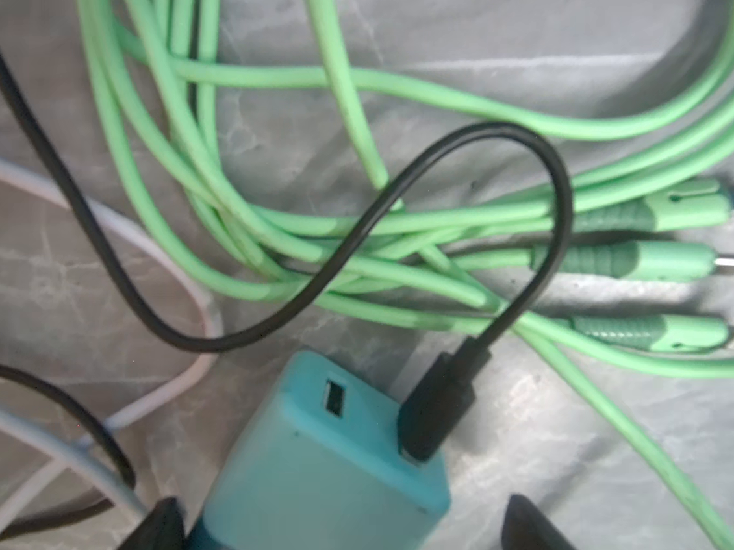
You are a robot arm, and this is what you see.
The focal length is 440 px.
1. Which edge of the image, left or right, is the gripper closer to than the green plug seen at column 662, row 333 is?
Left.
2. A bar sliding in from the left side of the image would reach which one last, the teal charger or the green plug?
The green plug.
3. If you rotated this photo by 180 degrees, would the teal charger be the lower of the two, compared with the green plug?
No.
